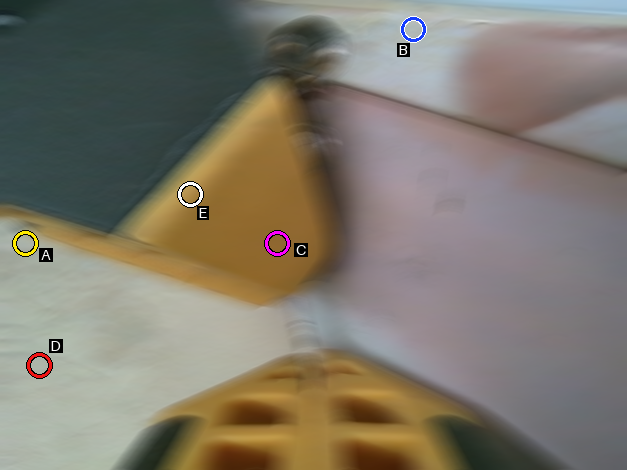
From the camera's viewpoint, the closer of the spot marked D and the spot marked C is the spot marked C.
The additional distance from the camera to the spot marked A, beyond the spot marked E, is 278 millimeters.
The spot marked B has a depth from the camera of 65 millimeters.
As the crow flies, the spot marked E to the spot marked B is 47 millimeters.
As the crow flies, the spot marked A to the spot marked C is 360 millimeters.
